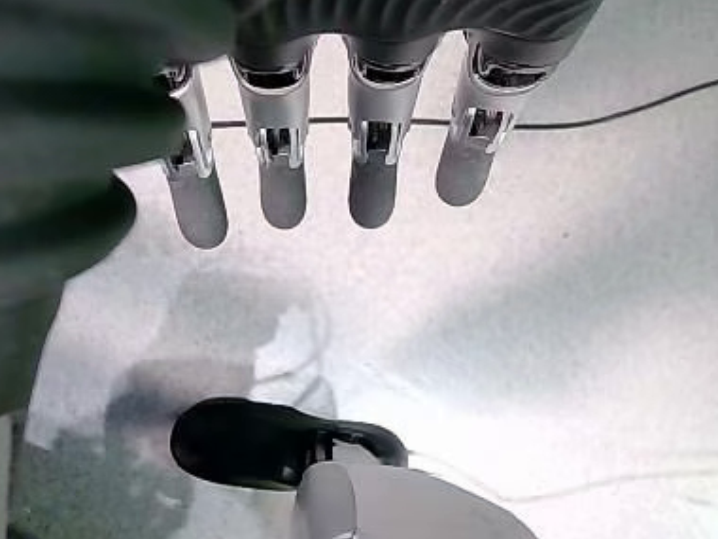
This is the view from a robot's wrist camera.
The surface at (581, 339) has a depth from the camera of 22 in.
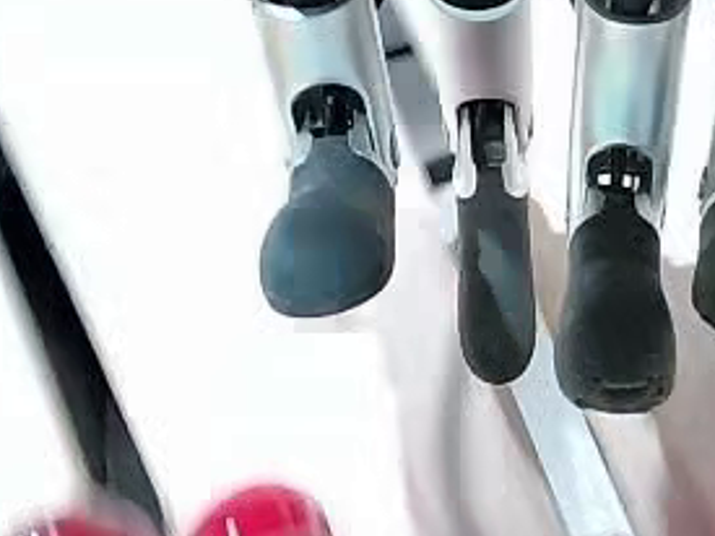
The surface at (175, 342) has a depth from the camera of 6 in.
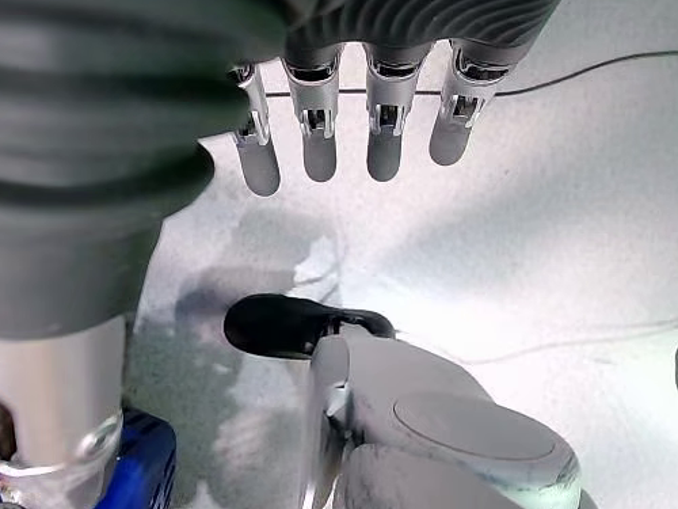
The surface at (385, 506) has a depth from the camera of 5 in.
